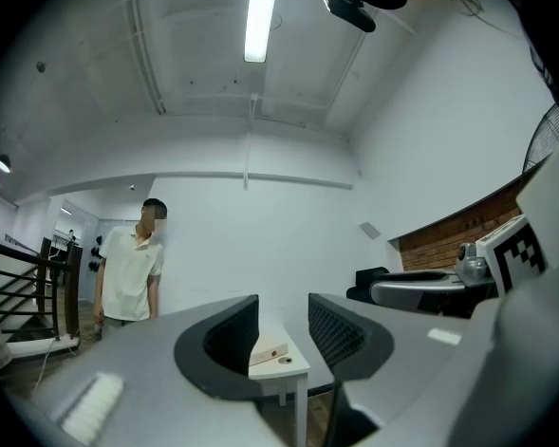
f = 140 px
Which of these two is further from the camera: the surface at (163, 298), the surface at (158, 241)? The surface at (158, 241)
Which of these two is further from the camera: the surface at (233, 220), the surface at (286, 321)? The surface at (233, 220)
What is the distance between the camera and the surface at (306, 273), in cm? ~118.4 centimeters
